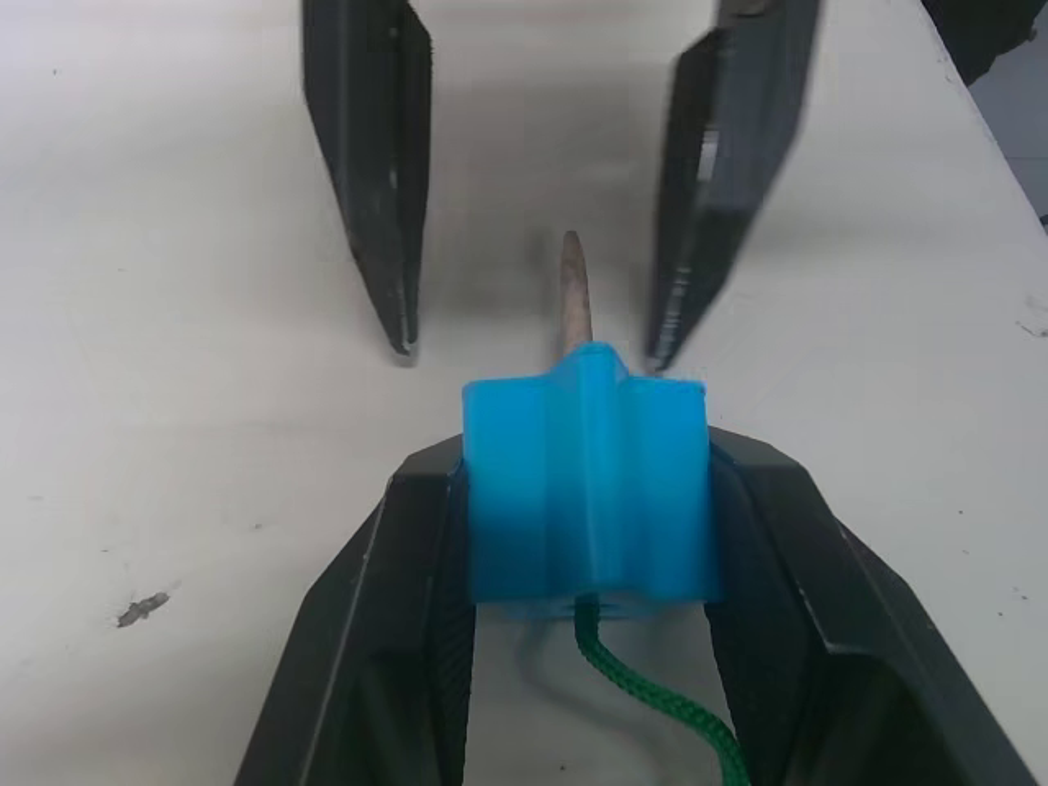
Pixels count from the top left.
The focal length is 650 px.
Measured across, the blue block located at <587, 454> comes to 0.029 m.
